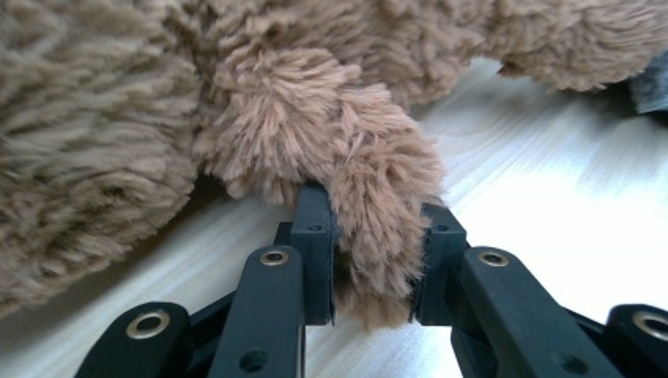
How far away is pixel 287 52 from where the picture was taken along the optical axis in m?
0.092

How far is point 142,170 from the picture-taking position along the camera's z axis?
8.1 cm

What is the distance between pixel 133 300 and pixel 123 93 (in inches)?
2.87

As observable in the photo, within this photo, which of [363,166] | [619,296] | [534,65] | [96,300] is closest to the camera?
[363,166]

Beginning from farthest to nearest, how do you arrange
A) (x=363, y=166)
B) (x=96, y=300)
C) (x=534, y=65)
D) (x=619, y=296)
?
(x=534, y=65) → (x=619, y=296) → (x=96, y=300) → (x=363, y=166)

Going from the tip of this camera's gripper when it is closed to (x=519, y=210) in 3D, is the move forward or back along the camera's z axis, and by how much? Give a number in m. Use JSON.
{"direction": "forward", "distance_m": 0.042}

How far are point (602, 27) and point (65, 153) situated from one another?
0.704ft

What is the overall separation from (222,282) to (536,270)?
0.401 feet

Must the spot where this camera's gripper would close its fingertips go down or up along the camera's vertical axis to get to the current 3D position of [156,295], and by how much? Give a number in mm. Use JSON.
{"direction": "down", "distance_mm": 25}

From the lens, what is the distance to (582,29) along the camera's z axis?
0.525 ft

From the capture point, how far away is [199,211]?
0.419ft

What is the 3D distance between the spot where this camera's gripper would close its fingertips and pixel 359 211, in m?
0.033

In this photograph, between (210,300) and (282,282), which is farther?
(210,300)

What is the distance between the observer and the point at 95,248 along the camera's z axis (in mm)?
82

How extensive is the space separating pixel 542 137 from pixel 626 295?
0.285 ft

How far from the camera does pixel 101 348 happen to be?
0.051m

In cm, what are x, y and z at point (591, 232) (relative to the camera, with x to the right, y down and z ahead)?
(11.7, 1.9, 15.3)

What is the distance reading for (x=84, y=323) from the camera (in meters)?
0.108

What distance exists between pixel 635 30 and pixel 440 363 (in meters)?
0.179

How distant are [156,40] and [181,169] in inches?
1.27

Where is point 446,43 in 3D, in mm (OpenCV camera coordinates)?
(42, -54, 126)

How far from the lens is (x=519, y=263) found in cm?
6.9

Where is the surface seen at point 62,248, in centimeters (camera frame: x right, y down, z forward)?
(-6.3, 1.4, 7.9)

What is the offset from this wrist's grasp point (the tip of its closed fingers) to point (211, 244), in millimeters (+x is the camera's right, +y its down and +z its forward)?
(-53, 12, 8)

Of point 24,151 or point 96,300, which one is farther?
point 96,300

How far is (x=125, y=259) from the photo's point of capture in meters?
0.114

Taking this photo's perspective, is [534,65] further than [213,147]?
Yes
